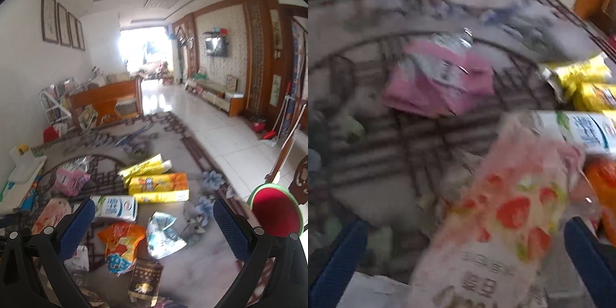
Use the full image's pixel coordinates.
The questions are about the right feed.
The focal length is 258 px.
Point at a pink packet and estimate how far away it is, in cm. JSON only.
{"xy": [443, 77], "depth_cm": 24.6}
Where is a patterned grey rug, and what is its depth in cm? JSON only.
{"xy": [393, 154], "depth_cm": 25.9}
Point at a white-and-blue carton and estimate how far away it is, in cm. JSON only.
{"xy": [590, 131], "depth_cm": 26.2}
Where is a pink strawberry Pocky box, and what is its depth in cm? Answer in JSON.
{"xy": [489, 246], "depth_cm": 13.4}
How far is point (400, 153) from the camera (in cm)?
26.2
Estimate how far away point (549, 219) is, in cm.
14.5
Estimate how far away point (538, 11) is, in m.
0.511
